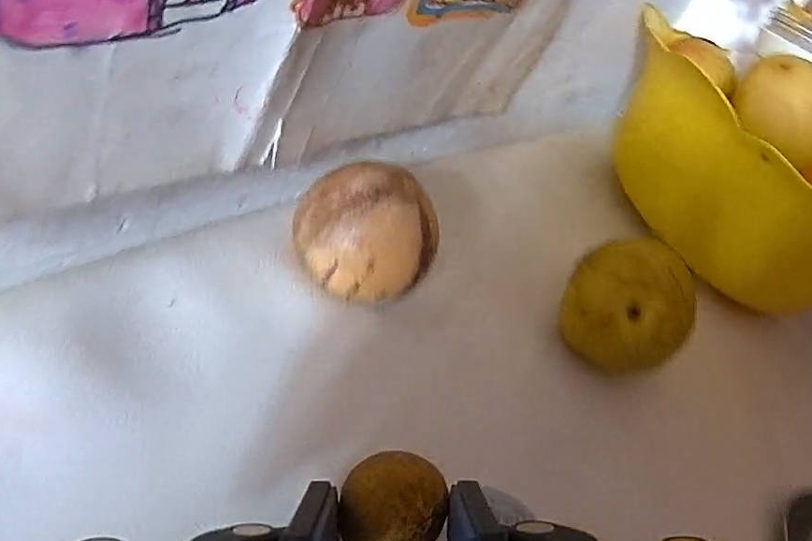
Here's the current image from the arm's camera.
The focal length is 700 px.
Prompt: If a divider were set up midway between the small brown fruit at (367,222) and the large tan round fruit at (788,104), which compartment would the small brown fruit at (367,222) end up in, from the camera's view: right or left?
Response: left

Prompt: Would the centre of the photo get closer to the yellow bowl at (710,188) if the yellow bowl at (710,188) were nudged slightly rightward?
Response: no

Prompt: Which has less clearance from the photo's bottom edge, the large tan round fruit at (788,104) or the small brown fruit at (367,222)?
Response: the small brown fruit

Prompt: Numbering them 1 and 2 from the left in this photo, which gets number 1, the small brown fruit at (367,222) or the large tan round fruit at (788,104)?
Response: the small brown fruit

